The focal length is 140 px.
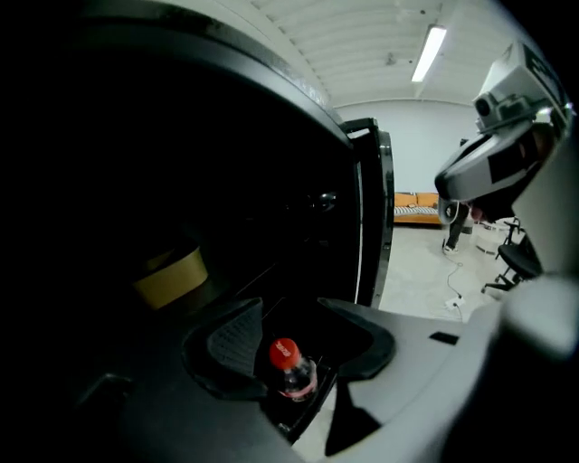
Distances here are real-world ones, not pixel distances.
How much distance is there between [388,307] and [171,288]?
1.414 meters

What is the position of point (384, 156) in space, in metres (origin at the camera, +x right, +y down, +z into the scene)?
(0.147, -0.117, 0.172)

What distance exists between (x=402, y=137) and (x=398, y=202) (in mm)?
1516

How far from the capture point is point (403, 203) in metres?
2.457

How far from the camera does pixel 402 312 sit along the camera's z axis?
0.849 m

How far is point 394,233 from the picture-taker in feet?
7.305

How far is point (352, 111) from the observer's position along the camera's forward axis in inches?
95.75

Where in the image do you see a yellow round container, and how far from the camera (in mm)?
(172, 275), 127 mm

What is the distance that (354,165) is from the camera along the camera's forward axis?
0.185 meters

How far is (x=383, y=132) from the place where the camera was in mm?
157

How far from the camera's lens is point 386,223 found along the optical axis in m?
0.212

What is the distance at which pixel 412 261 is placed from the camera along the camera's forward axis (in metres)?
1.393

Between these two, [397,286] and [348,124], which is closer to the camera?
[348,124]

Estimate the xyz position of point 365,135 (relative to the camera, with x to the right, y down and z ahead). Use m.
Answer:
(0.117, -0.149, 0.167)

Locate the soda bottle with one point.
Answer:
(291, 372)

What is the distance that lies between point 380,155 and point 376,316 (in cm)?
21.9

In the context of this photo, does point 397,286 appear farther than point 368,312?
Yes

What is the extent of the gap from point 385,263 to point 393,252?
1964 millimetres

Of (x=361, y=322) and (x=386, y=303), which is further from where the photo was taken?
(x=386, y=303)
